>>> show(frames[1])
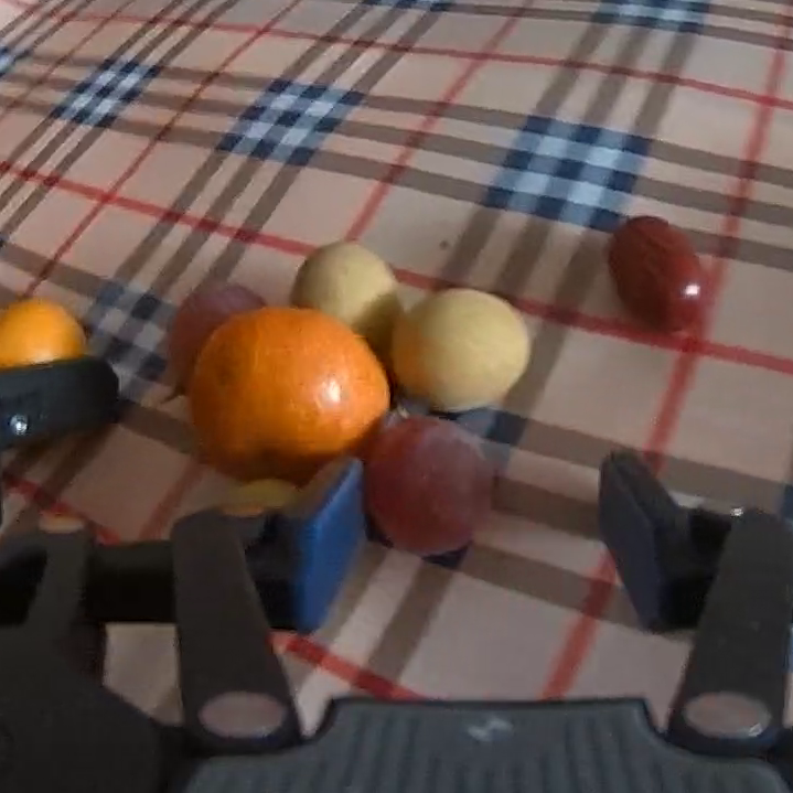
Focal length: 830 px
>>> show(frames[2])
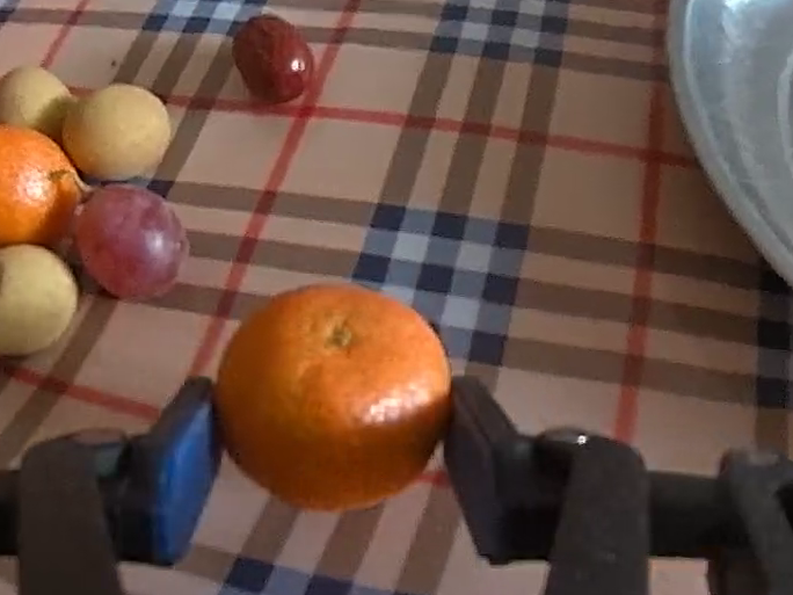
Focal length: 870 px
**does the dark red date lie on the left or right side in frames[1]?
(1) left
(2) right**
2

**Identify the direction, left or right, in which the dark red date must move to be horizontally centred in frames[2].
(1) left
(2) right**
2

